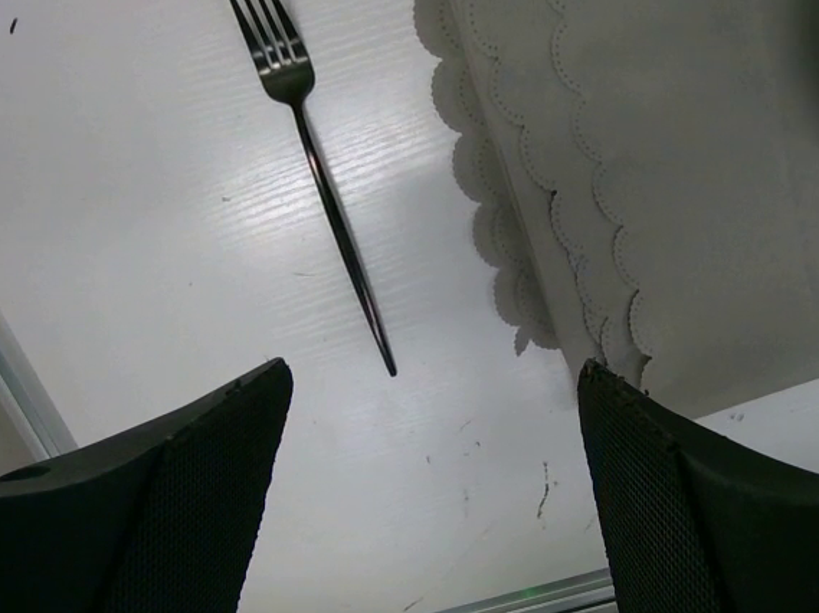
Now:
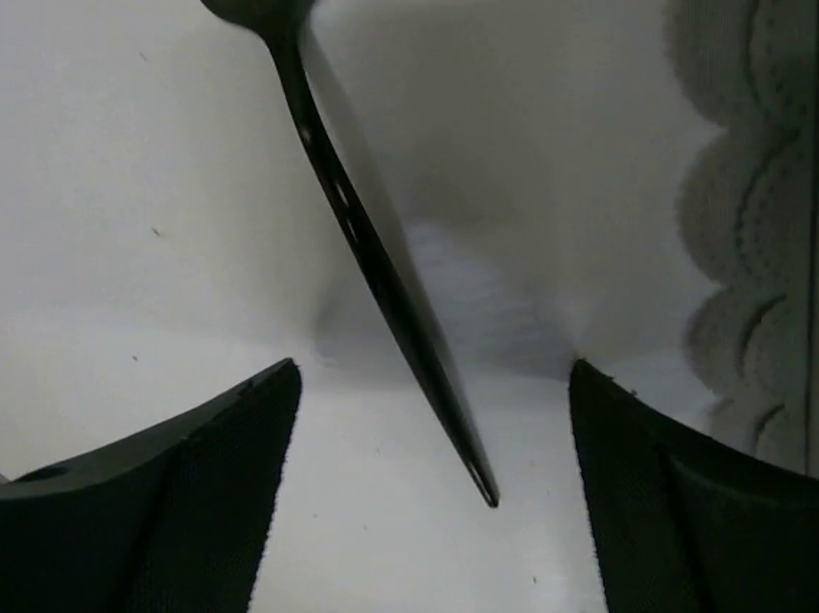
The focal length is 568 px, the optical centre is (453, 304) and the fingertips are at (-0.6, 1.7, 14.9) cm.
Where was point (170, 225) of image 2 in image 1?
[232, 193]
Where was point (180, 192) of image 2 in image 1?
[240, 175]
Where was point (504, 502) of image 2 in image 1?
[399, 374]
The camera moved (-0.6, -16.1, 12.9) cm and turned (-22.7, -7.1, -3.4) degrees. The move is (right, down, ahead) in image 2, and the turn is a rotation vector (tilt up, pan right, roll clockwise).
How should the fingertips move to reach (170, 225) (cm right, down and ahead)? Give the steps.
In image 1: (232, 193)
Lens distortion: small
With the camera's turn undone = (232, 193) rotated by (22.7, 7.1, 3.4) degrees = (294, -78)
Shift in y = -78 - 225 = -303 px
Pixels from centre = -78 - 304 = -382 px
Depth = (focal length * move down - pixels from centre * move ahead) / shift = (568 * (-16.1) - (-382) * 12.9) / (-303) = (-9144.8 - (-4927.8)) / (-303) = -4217 / (-303) = 13.9 cm
Right of the camera = (x - centre x) * depth / focal length = (170 - 453) * 13.9 / 568 = -6.9 cm
Down from the camera = (y - centre y) * depth / focal length = (225 - 304) * 13.9 / 568 = -1.9 cm
Offset = (right, down, depth) - fingertips = (-6.9, -1.9, 13.9) - (-0.6, 1.7, 14.9) = (-6.3, -3.6, -1.0) cm
Would the fingertips close on that exact spot? no
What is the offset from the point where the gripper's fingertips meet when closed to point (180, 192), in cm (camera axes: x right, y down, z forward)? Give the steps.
In image 1: (240, 175)
Lens distortion: small
With the camera's turn undone = (240, 175) rotated by (22.7, 7.1, 3.4) degrees = (301, -102)
Shift in y = -102 - 192 = -294 px
Pixels from centre = -102 - 304 = -406 px
Depth = (focal length * move down - pixels from centre * move ahead) / shift = (568 * (-16.1) - (-406) * 12.9) / (-294) = (-9144.8 - (-5237.4)) / (-294) = -3907.4 / (-294) = 13.3 cm
Right of the camera = (x - centre x) * depth / focal length = (180 - 453) * 13.3 / 568 = -6.4 cm
Down from the camera = (y - centre y) * depth / focal length = (192 - 304) * 13.3 / 568 = -2.6 cm
Offset = (right, down, depth) - fingertips = (-6.4, -2.6, 13.3) - (-0.6, 1.7, 14.9) = (-5.8, -4.3, -1.6) cm
Would the fingertips close on that exact spot? no
